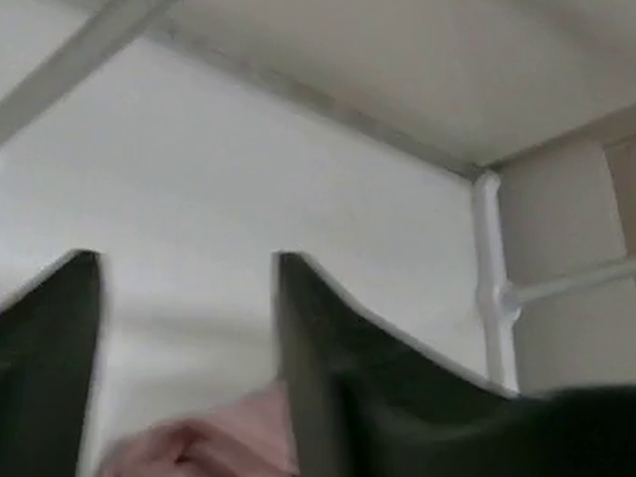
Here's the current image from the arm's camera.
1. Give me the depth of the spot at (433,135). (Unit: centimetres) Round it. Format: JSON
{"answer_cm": 98}
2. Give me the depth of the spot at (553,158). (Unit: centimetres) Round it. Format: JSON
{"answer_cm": 107}
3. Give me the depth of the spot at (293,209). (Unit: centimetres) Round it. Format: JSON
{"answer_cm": 75}
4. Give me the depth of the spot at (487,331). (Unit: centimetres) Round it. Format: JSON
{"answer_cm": 96}
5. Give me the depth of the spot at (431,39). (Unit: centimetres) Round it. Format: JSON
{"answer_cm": 77}
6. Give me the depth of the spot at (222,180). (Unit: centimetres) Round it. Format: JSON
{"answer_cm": 69}
